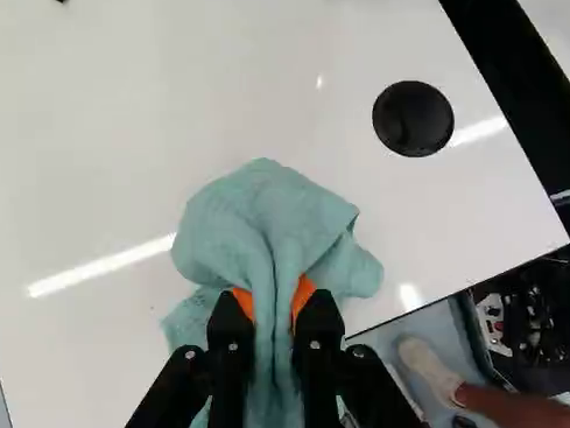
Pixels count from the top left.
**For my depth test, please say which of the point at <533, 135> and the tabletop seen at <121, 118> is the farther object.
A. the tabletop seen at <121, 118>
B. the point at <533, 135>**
B

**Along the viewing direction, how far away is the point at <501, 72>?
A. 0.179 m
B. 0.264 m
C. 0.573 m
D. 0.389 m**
D

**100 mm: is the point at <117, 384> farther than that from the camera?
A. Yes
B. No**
A

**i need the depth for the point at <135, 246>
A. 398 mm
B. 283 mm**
B

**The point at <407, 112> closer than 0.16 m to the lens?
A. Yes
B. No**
B

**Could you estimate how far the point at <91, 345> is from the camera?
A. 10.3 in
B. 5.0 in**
A

